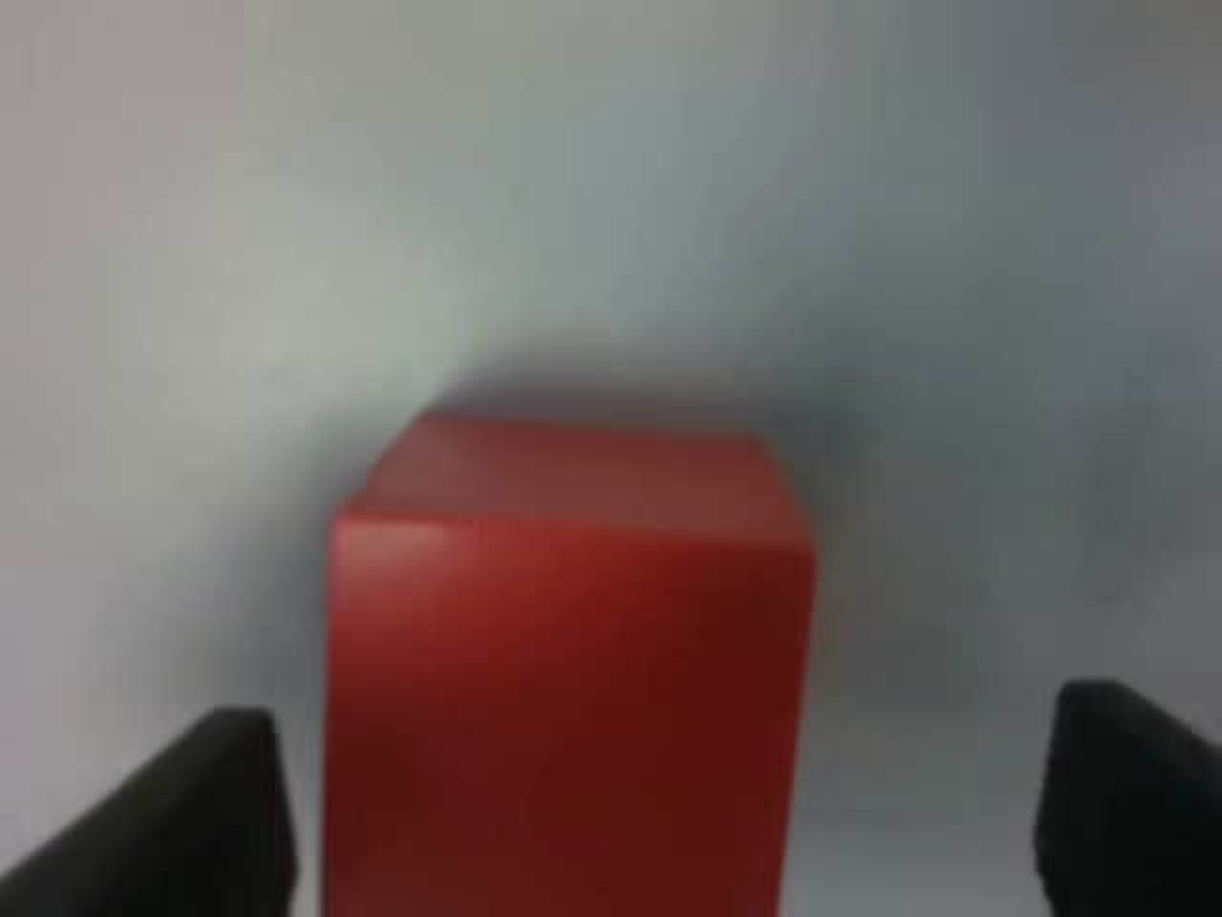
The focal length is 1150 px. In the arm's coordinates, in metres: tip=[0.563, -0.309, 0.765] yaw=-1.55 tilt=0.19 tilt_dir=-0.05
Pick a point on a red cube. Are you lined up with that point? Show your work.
Red cube: pixel (575, 575)
Spot straight below the gripper: (651, 761)
Offset right in the picture ≈ -0.007 m
Offset up in the picture ≈ 0.025 m
Picture right, in the arm's axes = (cos(yaw), sin(yaw)) = (cos(-1.55), sin(-1.55)) = (0.021, -1.000)
Picture up, in the arm's axes = (-sin(yaw), cos(yaw)) = (1.000, 0.021)
Move = offset right × picture right + offset up × picture up = -0.007 × (0.021, -1.000) + 0.025 × (1.000, 0.021) = (0.025, 0.008) m
New position = tip + move = (0.563, -0.309) + (0.025, 0.008) = (0.588, -0.301) m
Length of the move = √(0.025² + 0.008²) = 0.026 m
Lined up (within 0.02 m)? 0.026 ≥ 0.02, so no
